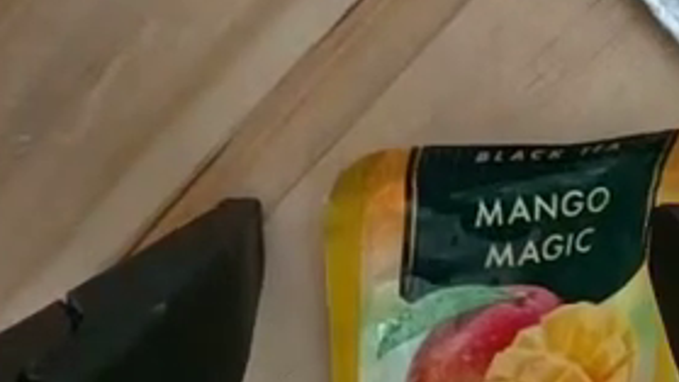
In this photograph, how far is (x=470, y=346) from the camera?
106 millimetres

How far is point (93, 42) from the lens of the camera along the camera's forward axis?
8.1 centimetres

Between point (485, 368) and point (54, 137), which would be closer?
point (54, 137)

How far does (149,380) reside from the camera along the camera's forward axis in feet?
0.239

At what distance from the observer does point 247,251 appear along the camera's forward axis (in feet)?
0.305

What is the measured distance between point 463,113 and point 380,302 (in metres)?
0.026

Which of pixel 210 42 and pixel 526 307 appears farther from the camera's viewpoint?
pixel 526 307

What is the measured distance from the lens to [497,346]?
107 millimetres

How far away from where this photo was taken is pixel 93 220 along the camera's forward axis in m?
0.089

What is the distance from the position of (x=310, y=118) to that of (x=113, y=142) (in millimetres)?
21

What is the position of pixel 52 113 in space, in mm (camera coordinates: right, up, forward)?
(-29, 8, 83)

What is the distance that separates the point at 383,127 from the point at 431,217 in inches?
0.54

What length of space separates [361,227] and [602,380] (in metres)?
0.045

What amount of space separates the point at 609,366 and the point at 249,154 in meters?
0.061

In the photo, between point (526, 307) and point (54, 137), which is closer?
point (54, 137)

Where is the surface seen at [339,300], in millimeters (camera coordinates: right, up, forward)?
(0, -13, 100)

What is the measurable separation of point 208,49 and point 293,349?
0.131 ft

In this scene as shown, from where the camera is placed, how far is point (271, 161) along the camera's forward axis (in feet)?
0.298

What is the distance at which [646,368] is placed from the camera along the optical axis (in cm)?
11.5

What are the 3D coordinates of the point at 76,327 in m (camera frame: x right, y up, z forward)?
(-0.023, -0.012, 0.072)

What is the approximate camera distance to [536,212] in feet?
0.332
